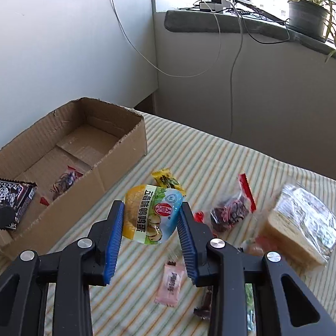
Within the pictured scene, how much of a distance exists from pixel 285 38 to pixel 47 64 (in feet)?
2.01

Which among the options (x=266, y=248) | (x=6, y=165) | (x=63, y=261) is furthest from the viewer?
(x=6, y=165)

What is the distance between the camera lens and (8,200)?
0.441 feet

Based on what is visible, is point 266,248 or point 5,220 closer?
point 5,220

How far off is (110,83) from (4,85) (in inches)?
12.17

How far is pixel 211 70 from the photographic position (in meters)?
0.57

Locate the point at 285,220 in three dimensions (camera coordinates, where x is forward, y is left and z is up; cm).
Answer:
(18.0, -13.0, -5.8)

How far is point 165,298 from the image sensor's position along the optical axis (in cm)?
16.3

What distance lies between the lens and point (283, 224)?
0.591 ft

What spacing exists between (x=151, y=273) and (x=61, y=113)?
30.3 centimetres

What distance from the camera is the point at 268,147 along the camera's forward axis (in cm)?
63.5

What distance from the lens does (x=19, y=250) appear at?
0.14 meters

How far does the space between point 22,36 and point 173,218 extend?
40.0 centimetres

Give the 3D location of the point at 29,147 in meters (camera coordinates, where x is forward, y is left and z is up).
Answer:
(0.267, 0.236, 0.032)

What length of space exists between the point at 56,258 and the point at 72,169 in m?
0.20

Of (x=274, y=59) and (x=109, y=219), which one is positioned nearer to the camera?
(x=109, y=219)

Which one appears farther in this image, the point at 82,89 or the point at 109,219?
the point at 82,89

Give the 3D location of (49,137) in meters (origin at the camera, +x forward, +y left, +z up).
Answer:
(0.298, 0.211, 0.053)

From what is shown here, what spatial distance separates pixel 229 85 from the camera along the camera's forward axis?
0.57 m

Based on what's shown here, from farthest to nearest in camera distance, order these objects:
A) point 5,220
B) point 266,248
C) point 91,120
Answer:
point 91,120, point 266,248, point 5,220

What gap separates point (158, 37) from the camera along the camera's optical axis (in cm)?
56.9

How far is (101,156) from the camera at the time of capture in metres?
0.29

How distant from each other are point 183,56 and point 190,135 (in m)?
0.41
